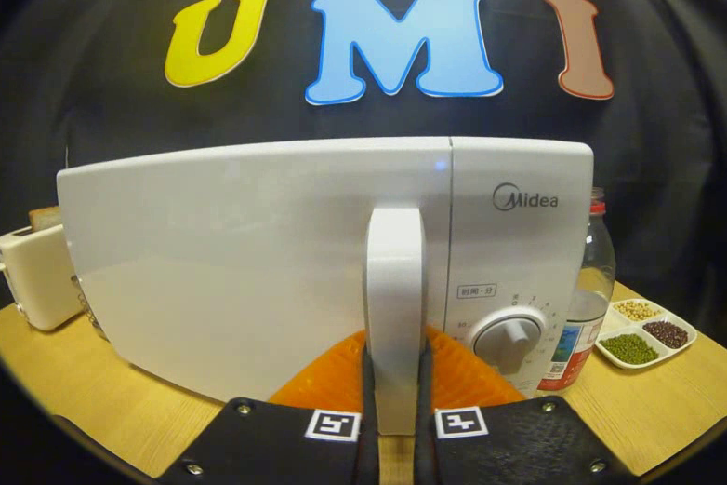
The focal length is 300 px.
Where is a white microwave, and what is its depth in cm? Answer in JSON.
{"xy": [240, 273], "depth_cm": 12.9}
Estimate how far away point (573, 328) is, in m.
0.170
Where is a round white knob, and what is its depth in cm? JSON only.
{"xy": [508, 337], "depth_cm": 12.7}
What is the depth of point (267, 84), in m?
0.474
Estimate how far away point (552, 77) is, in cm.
44.0
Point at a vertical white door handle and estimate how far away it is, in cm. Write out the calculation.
Location: (395, 302)
Edge pixels: (365, 321), (423, 321)
Size in the image = 423 - 365 = 58 px
Actual size: about 2.1 cm
Distance = focal length * actual size / size in the image = 300 * 2.1 / 58 = 10.9 cm
